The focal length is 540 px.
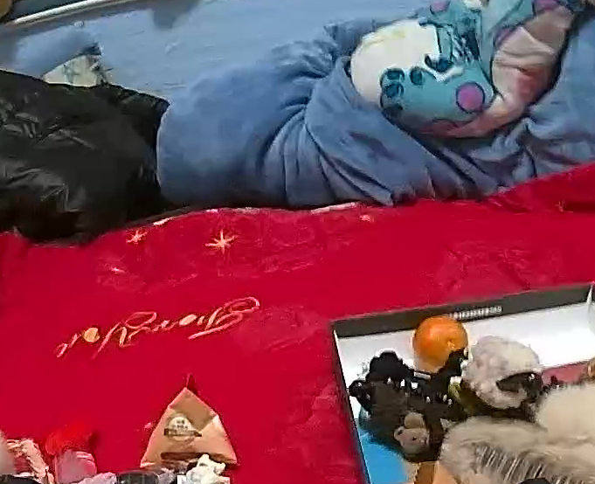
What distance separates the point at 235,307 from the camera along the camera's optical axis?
19.58 inches

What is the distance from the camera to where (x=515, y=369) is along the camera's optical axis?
210 mm

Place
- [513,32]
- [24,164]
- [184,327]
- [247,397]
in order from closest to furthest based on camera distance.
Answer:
[247,397] → [184,327] → [513,32] → [24,164]

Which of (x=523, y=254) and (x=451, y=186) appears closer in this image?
(x=523, y=254)

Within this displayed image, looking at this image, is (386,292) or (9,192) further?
(9,192)

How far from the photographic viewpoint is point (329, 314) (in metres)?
0.46

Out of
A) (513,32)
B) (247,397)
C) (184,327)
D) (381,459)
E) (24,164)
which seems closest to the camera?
(381,459)

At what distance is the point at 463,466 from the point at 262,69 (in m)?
0.68

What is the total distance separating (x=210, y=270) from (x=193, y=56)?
2.694ft

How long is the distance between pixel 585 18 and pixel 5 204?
2.736 ft

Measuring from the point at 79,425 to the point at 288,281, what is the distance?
0.26m

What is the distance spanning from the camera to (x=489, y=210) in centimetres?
64.0

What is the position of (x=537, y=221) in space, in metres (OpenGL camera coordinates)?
(0.266, 0.030, -0.557)

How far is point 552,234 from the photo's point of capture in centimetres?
52.0

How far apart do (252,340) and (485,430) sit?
0.24 m

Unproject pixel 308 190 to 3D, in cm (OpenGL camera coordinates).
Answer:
(1.6, 7.2, -74.6)

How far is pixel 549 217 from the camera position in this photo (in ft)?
1.85

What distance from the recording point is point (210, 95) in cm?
77.2

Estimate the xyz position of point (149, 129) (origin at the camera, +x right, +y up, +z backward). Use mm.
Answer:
(-292, 231, -1040)

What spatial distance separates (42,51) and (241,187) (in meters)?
0.81

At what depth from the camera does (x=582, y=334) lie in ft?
1.15

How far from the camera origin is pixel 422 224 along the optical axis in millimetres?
592
